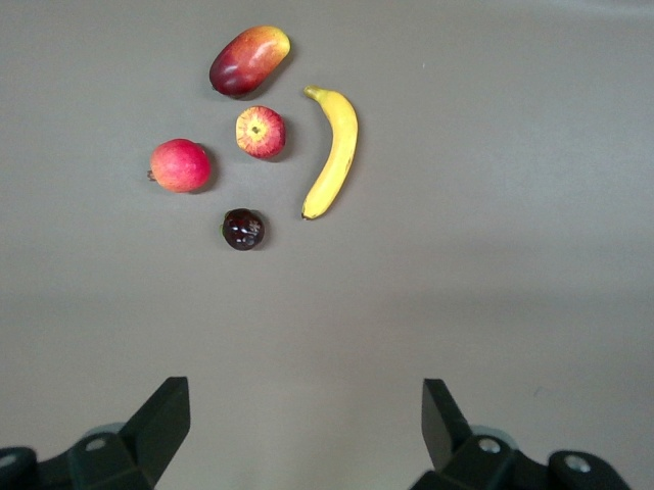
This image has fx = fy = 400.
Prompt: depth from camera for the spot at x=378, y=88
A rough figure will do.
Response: 58 centimeters

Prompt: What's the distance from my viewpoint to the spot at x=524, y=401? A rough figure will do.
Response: 62 centimeters

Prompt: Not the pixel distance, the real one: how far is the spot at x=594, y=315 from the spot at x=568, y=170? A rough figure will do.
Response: 23 centimeters

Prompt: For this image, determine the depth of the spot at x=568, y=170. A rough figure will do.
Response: 58 centimeters

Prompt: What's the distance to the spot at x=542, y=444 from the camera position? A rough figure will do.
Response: 63 centimeters

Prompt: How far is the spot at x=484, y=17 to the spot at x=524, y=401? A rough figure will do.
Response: 58 centimeters

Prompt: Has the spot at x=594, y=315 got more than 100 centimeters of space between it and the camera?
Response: no

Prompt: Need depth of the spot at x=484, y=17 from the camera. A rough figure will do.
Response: 56 centimeters

